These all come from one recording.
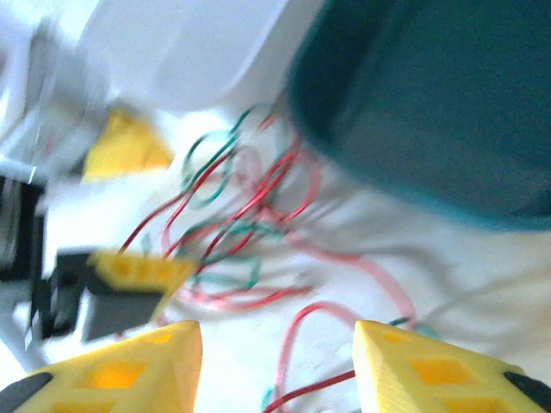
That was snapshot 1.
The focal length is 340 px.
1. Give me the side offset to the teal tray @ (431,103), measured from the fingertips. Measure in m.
0.101 m to the right
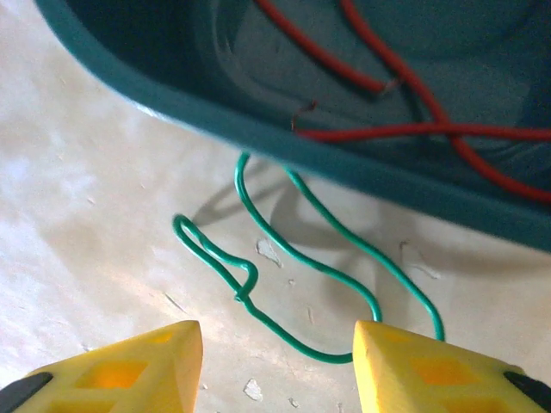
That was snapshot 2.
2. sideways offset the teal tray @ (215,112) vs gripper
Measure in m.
0.011 m to the left
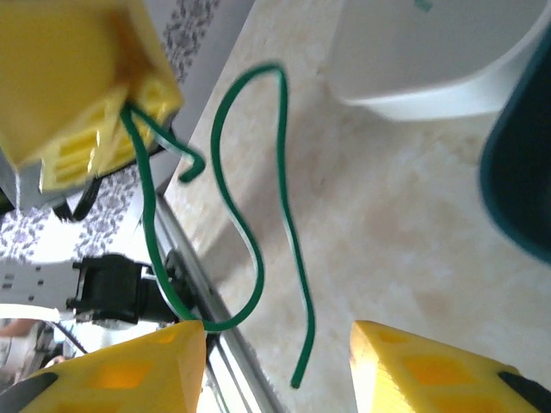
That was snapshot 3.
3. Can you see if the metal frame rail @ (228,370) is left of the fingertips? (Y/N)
Y
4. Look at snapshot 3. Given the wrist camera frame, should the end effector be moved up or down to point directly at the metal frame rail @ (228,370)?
down
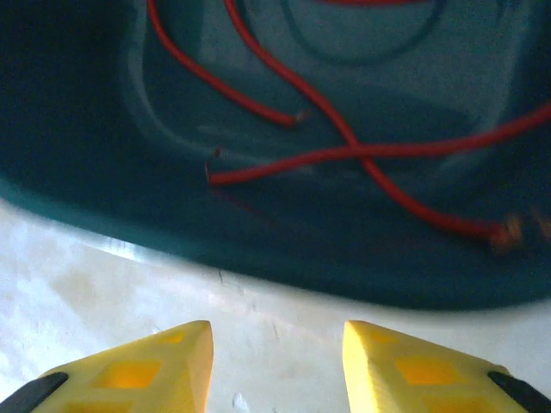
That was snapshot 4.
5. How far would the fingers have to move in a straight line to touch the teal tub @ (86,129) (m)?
0.089 m
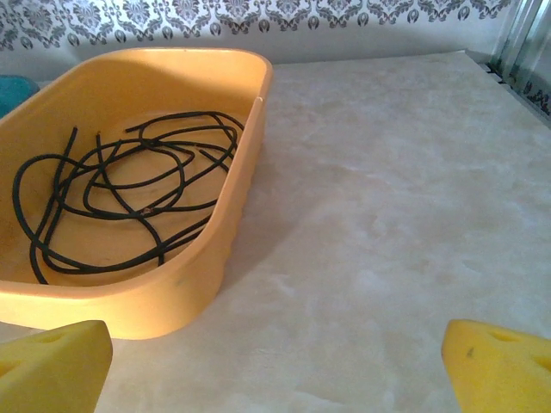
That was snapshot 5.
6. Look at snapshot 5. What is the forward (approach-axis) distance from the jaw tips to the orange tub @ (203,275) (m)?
0.062 m
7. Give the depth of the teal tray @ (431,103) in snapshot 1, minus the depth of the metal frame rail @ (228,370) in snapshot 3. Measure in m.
-0.166 m
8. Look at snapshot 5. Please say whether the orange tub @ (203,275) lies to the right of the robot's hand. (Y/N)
N
